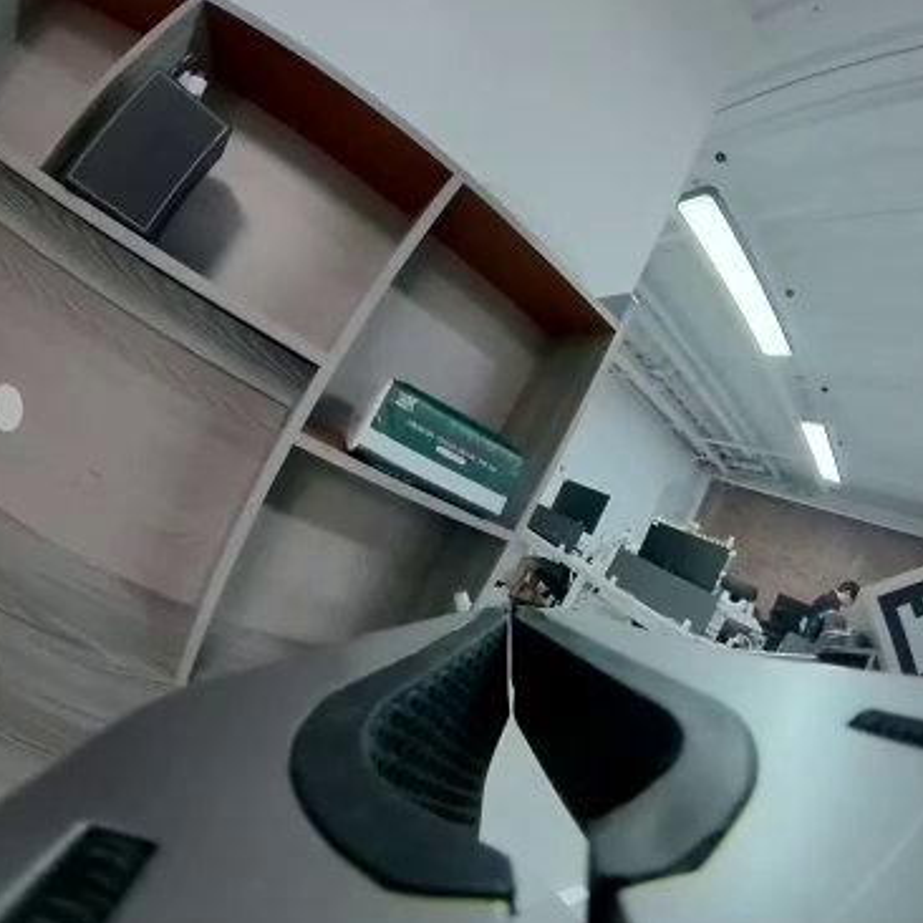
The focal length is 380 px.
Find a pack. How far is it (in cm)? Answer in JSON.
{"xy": [437, 447], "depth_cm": 34.1}
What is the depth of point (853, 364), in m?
2.20
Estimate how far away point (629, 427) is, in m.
4.26
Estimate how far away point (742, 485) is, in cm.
478.3
